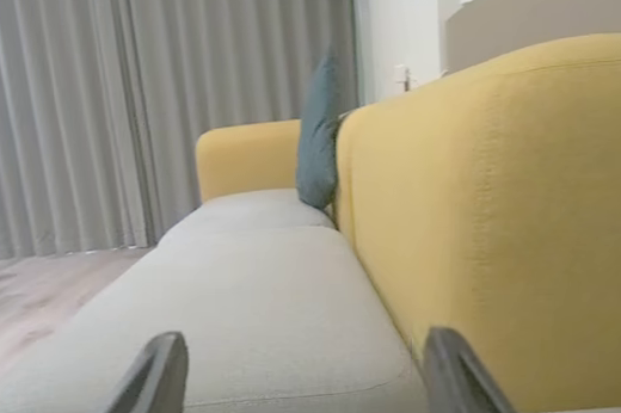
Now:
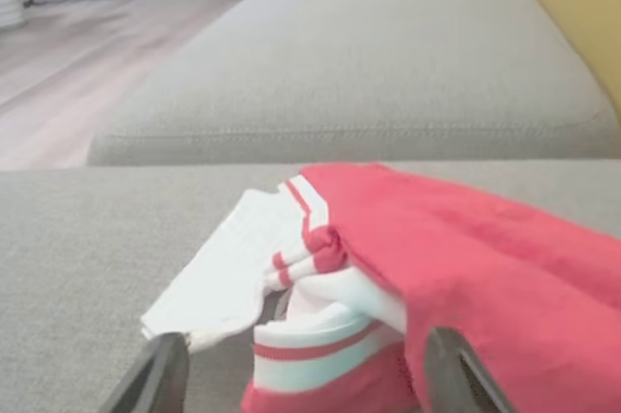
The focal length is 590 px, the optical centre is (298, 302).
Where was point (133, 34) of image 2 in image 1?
[19, 293]
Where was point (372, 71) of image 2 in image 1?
[218, 351]
